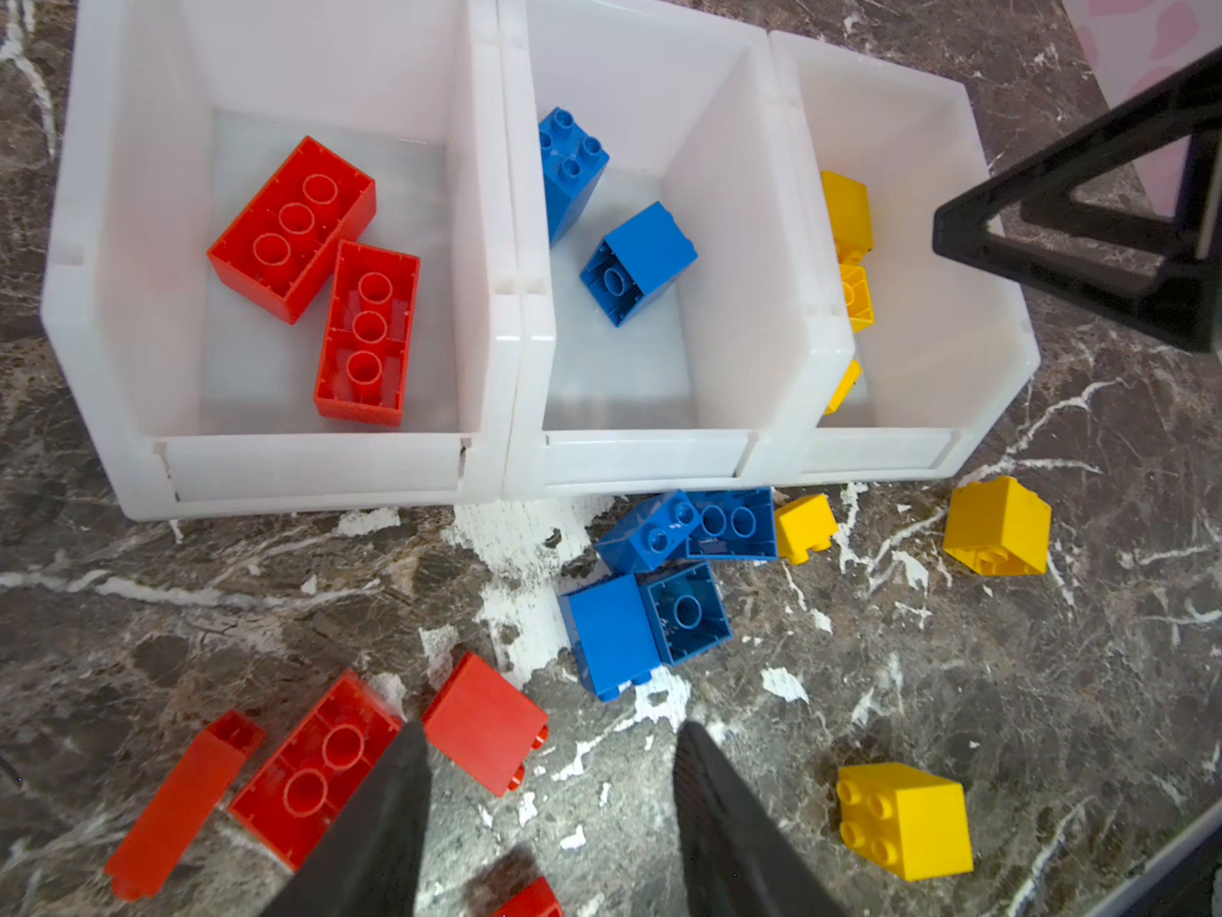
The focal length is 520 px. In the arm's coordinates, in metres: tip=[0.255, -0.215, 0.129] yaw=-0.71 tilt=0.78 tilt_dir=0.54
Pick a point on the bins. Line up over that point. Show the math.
Bins: at (311, 476)
Going straight down, the gripper lands at: (460, 679)
Error right in the picture ≈ -0.055 m
Error up in the picture ≈ 0.064 m
Picture right, in the arm's axes = (cos(yaw), sin(yaw)) = (cos(-0.71), sin(-0.71)) = (0.758, -0.652)
Picture up, in the arm's axes = (-sin(yaw), cos(yaw)) = (0.652, 0.758)
Move = error right · picture right + error up · picture up = -0.055 · (0.758, -0.652) + 0.064 · (0.652, 0.758) = (0.000, 0.084) m
Target = tip + move = (0.255, -0.215) + (0.000, 0.084) = (0.255, -0.131) m
Distance to move = √(0.000² + 0.084²) = 0.084 m
Lined up to begin with (within 0.02 m)? 0.084 ≥ 0.02, so no
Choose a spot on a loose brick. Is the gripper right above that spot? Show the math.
Loose brick: at (485, 719)
Going straight down, the gripper lands at: (460, 679)
Error right in the picture ≈ 0.010 m
Error up in the picture ≈ -0.014 m
Picture right, in the arm's axes = (cos(yaw), sin(yaw)) = (cos(-0.71), sin(-0.71)) = (0.758, -0.652)
Picture up, in the arm's axes = (-sin(yaw), cos(yaw)) = (0.652, 0.758)
Move = error right · picture right + error up · picture up = 0.010 · (0.758, -0.652) + (-0.014) · (0.652, 0.758) = (-0.002, -0.017) m
Target = tip + move = (0.255, -0.215) + (-0.002, -0.017) = (0.253, -0.232) m
Distance to move = √((-0.002)² + (-0.017)²) = 0.017 m
Lined up (within 0.02 m)? 0.017 < 0.02, so yes
